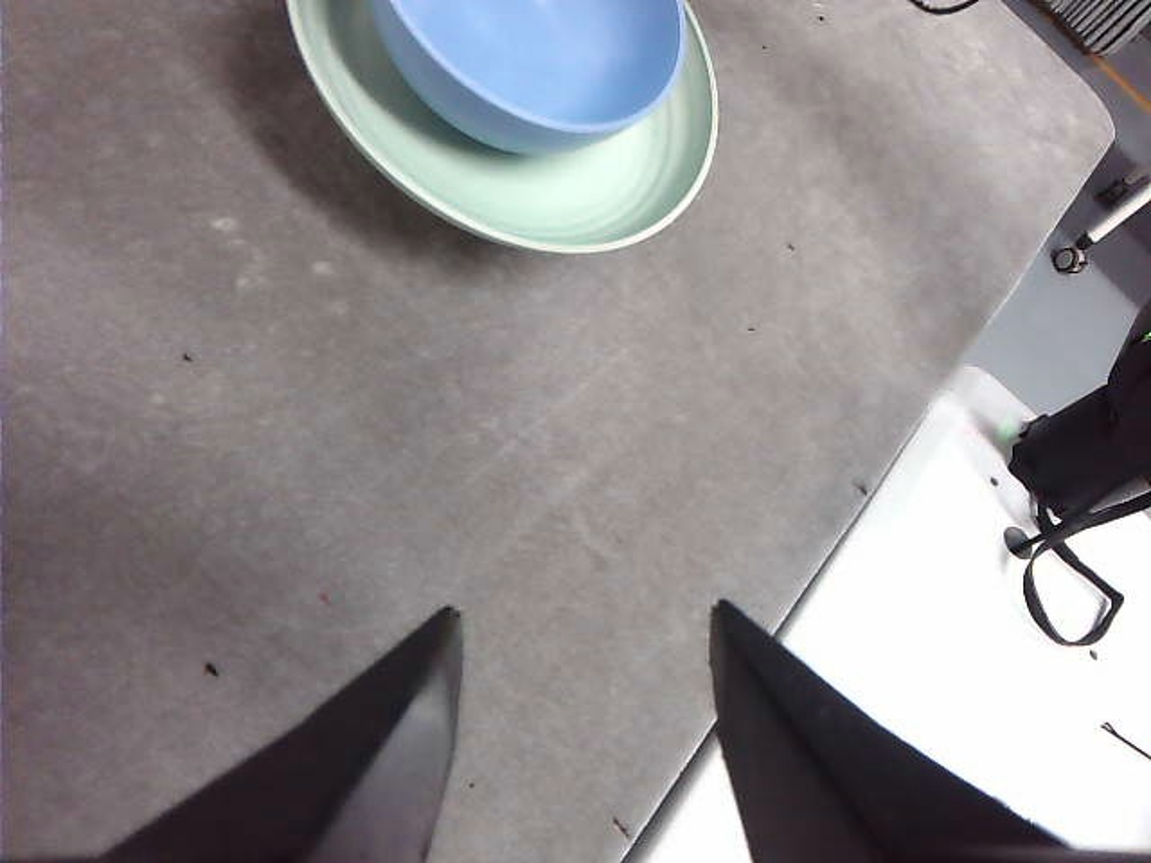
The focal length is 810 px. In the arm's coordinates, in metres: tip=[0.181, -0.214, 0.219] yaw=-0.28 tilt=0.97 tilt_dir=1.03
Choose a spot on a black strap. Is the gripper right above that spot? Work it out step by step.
Black strap: at (1061, 578)
Spot straight below the gripper: (393, 815)
Offset right in the picture ≈ 0.359 m
Offset up in the picture ≈ 0.138 m
Picture right, in the arm's axes = (cos(yaw), sin(yaw)) = (cos(-0.28), sin(-0.28)) = (0.961, -0.276)
Picture up, in the arm's axes = (-sin(yaw), cos(yaw)) = (0.276, 0.961)
Move = offset right × picture right + offset up × picture up = 0.359 × (0.961, -0.276) + 0.138 × (0.276, 0.961) = (0.383, 0.034) m
New position = tip + move = (0.181, -0.214) + (0.383, 0.034) = (0.564, -0.180) m
Length of the move = √(0.383² + 0.034²) = 0.385 m
Lined up (within 0.02 m)? 0.385 ≥ 0.02, so no
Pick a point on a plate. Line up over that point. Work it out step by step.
Plate: at (592, 178)
Spot straight below the gripper: (393, 815)
Offset right in the picture ≈ 0.059 m
Offset up in the picture ≈ 0.297 m
Picture right, in the arm's axes = (cos(yaw), sin(yaw)) = (cos(-0.28), sin(-0.28)) = (0.961, -0.276)
Picture up, in the arm's axes = (-sin(yaw), cos(yaw)) = (0.276, 0.961)
Move = offset right × picture right + offset up × picture up = 0.059 × (0.961, -0.276) + 0.297 × (0.276, 0.961) = (0.139, 0.269) m
New position = tip + move = (0.181, -0.214) + (0.139, 0.269) = (0.320, 0.055) m
Length of the move = √(0.139² + 0.269²) = 0.303 m
Lined up already (within 0.02 m)? 0.303 ≥ 0.02, so no
